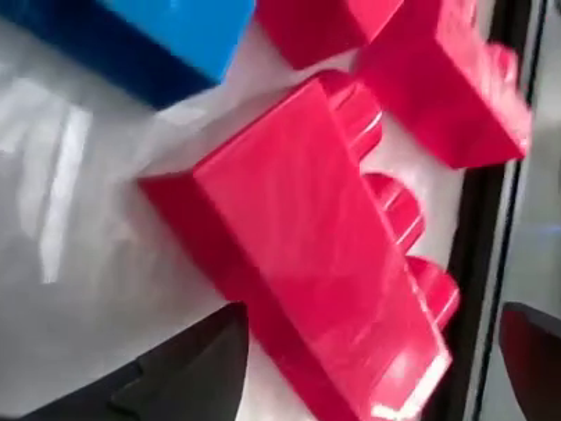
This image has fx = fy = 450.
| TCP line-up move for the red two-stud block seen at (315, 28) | 1.3 centimeters left, 6.9 centimeters up |
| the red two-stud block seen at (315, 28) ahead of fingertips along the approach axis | 3.8 centimeters |
